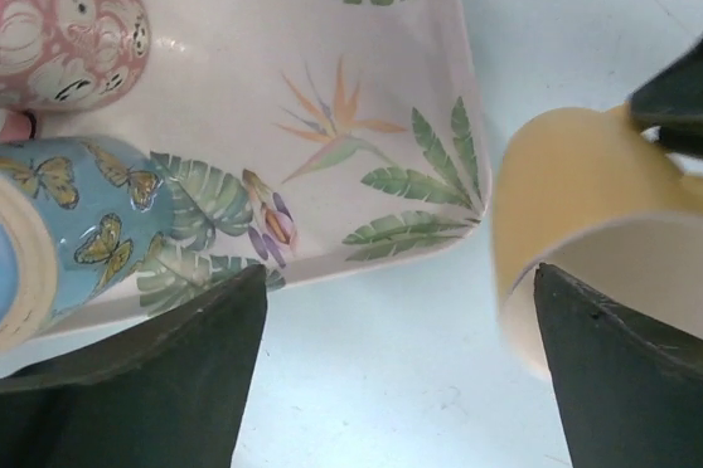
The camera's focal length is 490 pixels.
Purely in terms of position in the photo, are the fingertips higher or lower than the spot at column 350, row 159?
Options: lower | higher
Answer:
lower
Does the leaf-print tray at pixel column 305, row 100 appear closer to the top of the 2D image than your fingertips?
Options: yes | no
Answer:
yes
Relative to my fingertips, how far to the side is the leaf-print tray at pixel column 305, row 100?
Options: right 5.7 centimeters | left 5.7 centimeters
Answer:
left 5.7 centimeters
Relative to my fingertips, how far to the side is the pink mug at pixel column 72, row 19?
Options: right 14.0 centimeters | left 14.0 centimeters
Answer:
left 14.0 centimeters
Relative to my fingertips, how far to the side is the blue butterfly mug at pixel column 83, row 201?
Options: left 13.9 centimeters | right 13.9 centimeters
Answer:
left 13.9 centimeters
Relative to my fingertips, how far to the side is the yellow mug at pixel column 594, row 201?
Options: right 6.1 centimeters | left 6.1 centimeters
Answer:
right 6.1 centimeters
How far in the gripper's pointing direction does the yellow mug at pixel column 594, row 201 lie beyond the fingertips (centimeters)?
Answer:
2.0 centimeters
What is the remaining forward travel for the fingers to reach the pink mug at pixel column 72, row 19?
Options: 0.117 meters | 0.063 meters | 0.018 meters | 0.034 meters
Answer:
0.117 meters
